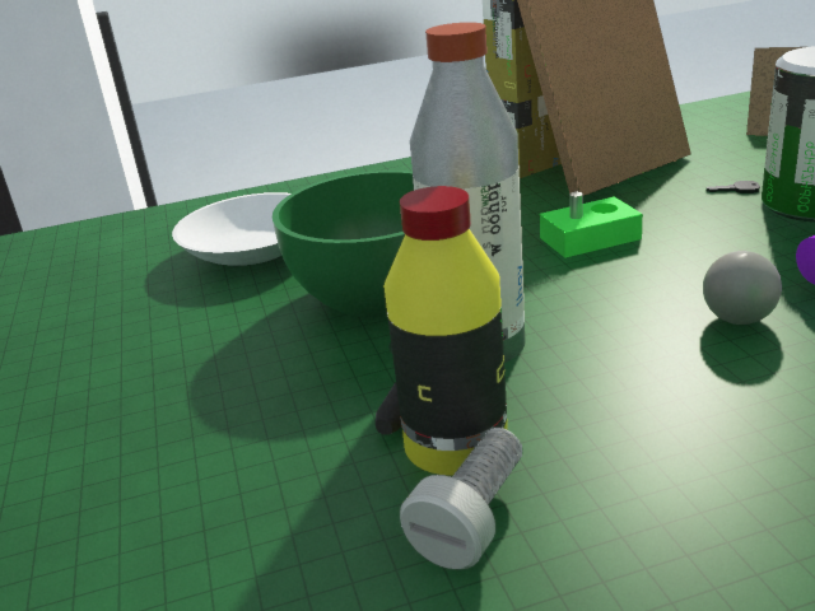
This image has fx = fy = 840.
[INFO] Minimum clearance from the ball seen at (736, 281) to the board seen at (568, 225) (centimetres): 10.4
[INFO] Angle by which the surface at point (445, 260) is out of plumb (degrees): 27
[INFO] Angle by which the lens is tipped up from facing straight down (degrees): 62
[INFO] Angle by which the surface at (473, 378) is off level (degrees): 90
